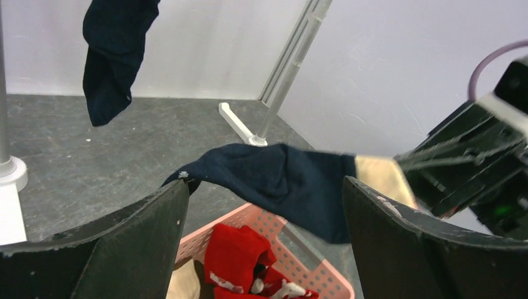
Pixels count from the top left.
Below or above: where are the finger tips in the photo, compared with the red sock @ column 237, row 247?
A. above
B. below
A. above
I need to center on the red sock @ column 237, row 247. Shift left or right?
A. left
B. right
A. left
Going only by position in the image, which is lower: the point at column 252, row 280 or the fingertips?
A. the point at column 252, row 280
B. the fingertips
A. the point at column 252, row 280
